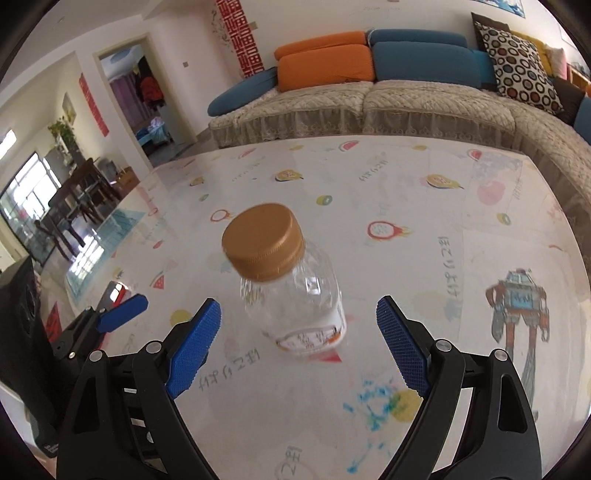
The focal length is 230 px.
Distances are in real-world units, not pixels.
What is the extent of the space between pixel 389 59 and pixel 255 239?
5.425 ft

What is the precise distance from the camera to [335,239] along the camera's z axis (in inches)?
11.38

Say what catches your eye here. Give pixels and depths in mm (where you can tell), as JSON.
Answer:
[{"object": "gold-brown cap", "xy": [263, 240], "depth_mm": 102}, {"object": "fruit-print table", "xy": [406, 259], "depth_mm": 239}, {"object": "clear plastic bottle", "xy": [296, 295]}]

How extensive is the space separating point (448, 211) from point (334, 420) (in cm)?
29.0

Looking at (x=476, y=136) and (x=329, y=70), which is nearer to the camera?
(x=476, y=136)

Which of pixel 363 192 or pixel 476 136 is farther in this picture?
pixel 476 136

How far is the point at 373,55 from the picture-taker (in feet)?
3.569

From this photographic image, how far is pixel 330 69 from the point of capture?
123.7 centimetres

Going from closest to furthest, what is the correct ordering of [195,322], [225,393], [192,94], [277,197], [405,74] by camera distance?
[195,322] → [225,393] → [277,197] → [405,74] → [192,94]

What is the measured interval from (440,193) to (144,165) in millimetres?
2892

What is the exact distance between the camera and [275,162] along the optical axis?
0.494 m

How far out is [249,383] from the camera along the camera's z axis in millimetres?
190

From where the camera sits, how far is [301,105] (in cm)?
99.7

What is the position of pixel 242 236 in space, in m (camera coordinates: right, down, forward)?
(-0.027, -0.002, 0.108)

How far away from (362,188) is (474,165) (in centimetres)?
24.2

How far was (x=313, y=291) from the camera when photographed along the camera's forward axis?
0.122 meters

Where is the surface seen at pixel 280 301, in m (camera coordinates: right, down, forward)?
(-0.010, 0.033, 0.121)

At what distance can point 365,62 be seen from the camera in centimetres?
112.8
